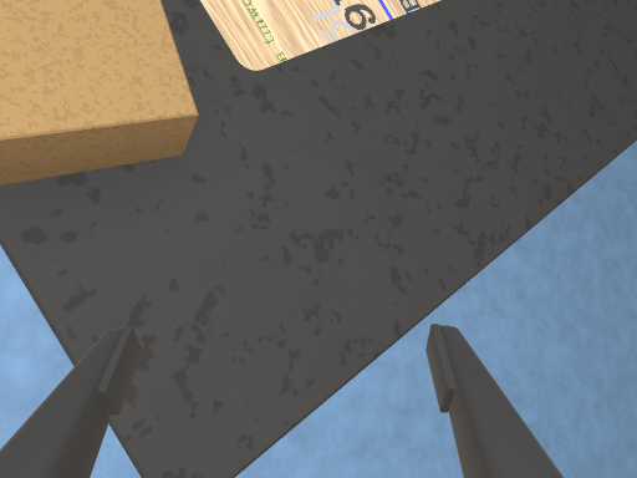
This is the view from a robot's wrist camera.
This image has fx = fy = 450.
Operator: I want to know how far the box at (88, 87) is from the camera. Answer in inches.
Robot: 7.1 inches.
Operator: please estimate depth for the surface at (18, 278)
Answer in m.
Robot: 0.781 meters.
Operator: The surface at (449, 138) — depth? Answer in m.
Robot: 0.330 meters.
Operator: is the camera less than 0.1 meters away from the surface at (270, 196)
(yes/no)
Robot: No.
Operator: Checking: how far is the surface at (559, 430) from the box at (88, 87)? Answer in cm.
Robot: 143.9 centimeters.
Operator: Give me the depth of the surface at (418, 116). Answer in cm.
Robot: 32.2 centimeters.
